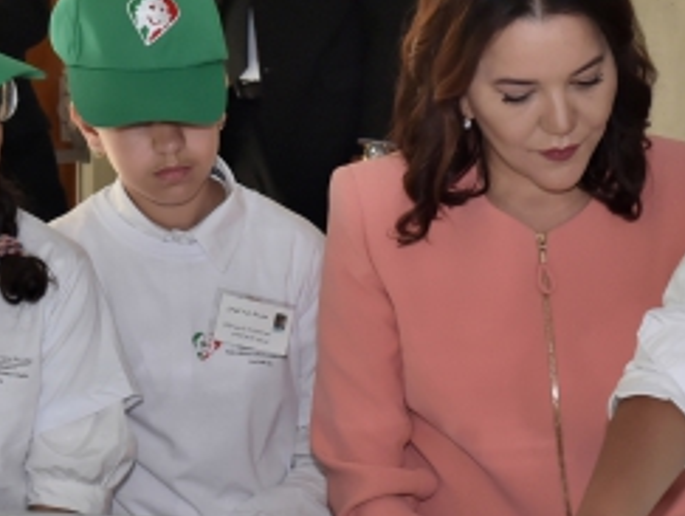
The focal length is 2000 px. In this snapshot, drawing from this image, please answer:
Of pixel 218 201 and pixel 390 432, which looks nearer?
pixel 390 432

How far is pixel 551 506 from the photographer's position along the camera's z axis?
2361mm

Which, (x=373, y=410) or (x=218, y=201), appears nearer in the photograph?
(x=373, y=410)

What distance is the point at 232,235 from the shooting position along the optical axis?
2774 millimetres

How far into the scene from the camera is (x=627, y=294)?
2429 millimetres

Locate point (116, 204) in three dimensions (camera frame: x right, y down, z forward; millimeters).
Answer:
(-308, -73, 2791)

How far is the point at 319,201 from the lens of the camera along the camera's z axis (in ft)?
15.6

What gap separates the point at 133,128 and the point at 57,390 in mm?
417

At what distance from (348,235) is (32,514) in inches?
20.4

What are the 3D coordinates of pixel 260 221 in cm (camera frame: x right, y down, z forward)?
(-11, -5, 280)

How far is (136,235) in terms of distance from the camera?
276cm

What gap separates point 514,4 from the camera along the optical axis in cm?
232

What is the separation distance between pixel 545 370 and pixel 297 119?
240 centimetres

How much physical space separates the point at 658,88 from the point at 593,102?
2368 millimetres

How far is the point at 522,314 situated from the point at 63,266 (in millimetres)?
587

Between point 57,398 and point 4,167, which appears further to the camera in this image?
point 4,167

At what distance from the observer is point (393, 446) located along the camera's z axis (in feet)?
7.88

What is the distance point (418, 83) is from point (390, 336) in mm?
310

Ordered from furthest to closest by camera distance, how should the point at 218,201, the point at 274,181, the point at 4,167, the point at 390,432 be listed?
1. the point at 274,181
2. the point at 4,167
3. the point at 218,201
4. the point at 390,432

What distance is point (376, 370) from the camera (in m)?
2.43

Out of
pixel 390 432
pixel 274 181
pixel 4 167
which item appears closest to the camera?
pixel 390 432

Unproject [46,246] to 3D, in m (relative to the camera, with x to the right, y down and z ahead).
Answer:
(-0.37, -0.01, 2.57)

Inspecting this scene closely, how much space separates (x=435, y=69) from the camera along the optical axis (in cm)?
238
